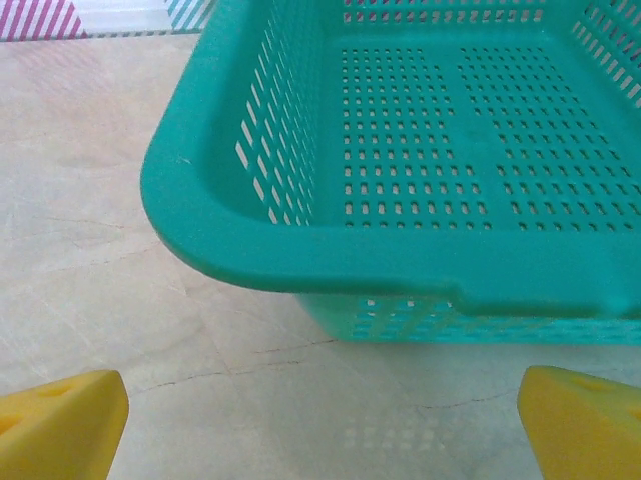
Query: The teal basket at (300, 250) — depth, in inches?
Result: approx. 2.8 inches
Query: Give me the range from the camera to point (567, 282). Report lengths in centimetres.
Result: approx. 6.5 centimetres
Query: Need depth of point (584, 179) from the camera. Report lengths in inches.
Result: approx. 8.8 inches
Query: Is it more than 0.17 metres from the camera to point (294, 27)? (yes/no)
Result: yes
